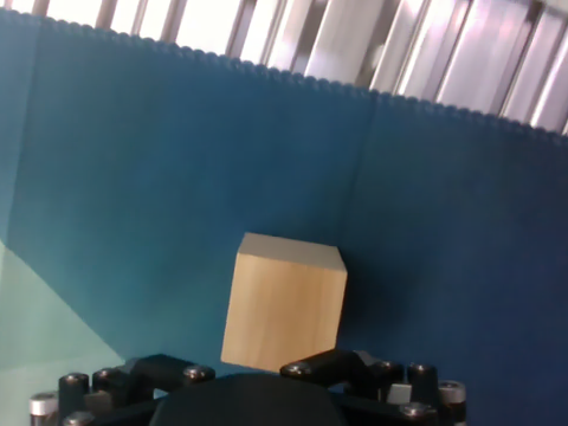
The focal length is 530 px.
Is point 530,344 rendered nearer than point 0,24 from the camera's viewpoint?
No

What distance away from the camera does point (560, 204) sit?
33.8 cm

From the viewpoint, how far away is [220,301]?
34.8cm

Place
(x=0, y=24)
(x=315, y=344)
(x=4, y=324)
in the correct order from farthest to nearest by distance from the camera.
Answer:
(x=4, y=324), (x=0, y=24), (x=315, y=344)

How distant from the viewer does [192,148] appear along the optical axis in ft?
1.095

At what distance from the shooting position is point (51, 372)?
0.356 meters

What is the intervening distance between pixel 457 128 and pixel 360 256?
0.098 m

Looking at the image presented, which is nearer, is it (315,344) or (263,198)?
(315,344)

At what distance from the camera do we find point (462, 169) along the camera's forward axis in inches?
13.20

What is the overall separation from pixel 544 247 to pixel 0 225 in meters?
0.347

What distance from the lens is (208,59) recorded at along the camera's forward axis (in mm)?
325

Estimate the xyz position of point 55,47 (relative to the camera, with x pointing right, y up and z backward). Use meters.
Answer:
(-0.141, 0.102, -0.324)

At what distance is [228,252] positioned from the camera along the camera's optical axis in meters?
0.344

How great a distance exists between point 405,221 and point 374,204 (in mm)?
22

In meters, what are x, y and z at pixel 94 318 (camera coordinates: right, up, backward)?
(-0.126, -0.070, -0.351)

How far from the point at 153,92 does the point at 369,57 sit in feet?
0.441

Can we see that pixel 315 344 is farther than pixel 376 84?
No

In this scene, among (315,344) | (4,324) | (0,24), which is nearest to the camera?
(315,344)

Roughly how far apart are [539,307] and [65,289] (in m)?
0.305

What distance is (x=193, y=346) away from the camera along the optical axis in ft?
1.157

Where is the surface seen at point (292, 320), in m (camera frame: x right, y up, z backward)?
(0.005, -0.058, -0.289)

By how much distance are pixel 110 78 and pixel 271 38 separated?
4.04 inches

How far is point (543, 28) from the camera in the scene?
0.323 metres
